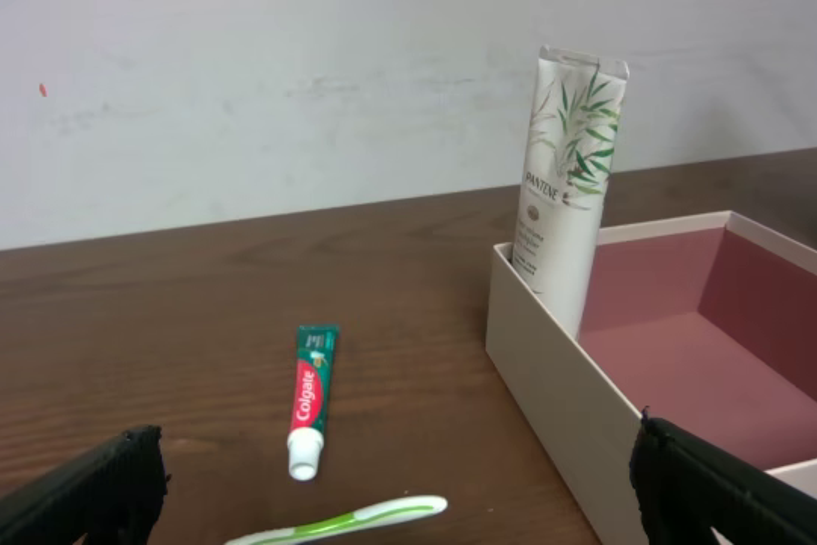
What's the left-right and up-down distance between where the gripper is pointing and the toothbrush? Give it in millimeters. A rough figure will do. Don't use digits.

Right by eight millimetres; down by one hundred fifty-six millimetres.

Is the toothpaste tube near (x=315, y=335) at a distance of less than 180 millimetres from the tips of the gripper fingers?

No.

Determine if the end effector, advanced 50 millimetres along its pointing direction, would still be short of the toothbrush.

Yes.

